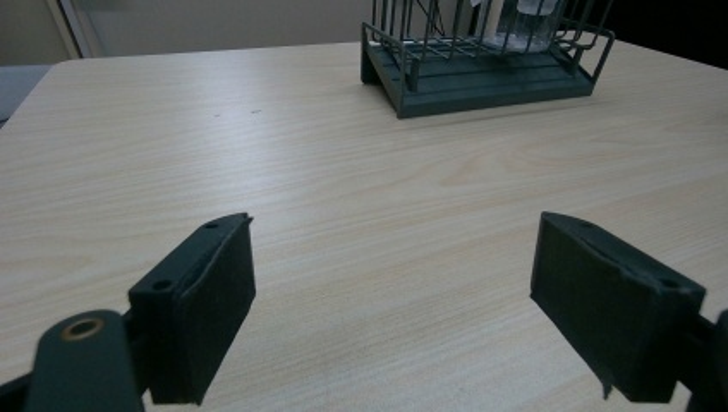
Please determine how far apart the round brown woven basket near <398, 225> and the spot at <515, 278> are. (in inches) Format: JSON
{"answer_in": null}
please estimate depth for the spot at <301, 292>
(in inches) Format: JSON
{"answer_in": 6.7}
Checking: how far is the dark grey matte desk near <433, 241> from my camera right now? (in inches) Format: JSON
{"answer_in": null}
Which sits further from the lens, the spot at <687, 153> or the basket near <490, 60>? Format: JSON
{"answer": "basket near <490, 60>"}
